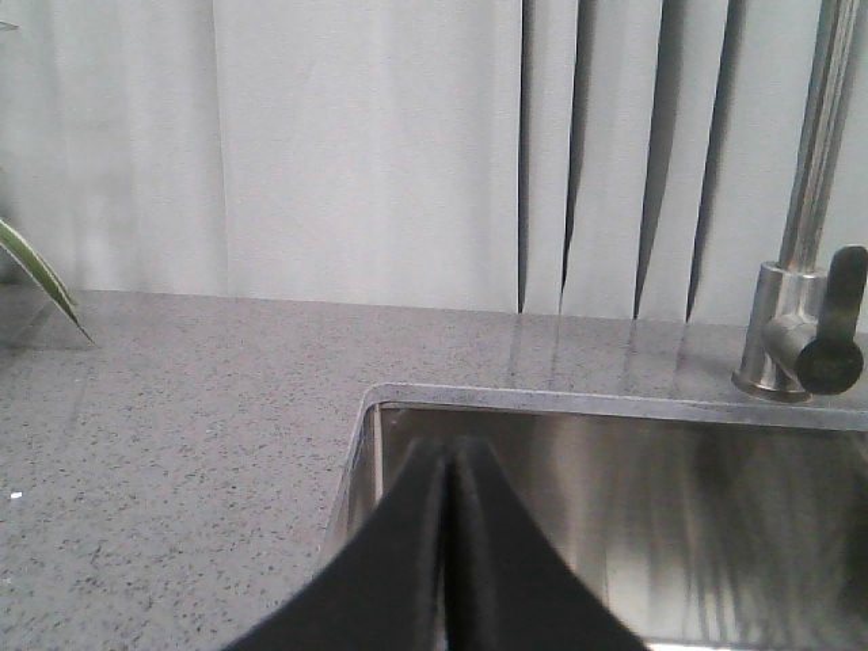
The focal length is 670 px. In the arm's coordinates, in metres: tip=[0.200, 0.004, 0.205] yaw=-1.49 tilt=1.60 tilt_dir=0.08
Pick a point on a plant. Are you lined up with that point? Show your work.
Plant: pixel (25, 258)
Where the gripper would land if it went straight down: below the image
Gap right in the image ≈ -0.254 m
Gap up in the image ≈ 0.337 m
Image right, in the arm's axes = (cos(yaw), sin(yaw)) = (cos(-1.49), sin(-1.49)) = (0.081, -0.997)
Image up, in the arm's axes = (-sin(yaw), cos(yaw)) = (0.997, 0.081)
Move = gap right × image right + gap up × image up = -0.254 × (0.081, -0.997) + 0.337 × (0.997, 0.081) = (0.315, 0.281) m
Target = tip + move = (0.200, 0.004) + (0.315, 0.281) = (0.515, 0.285) m
Length of the move = √(0.315² + 0.281²) = 0.422 m
Lined up (within 0.02 m)? 0.422 ≥ 0.02, so no
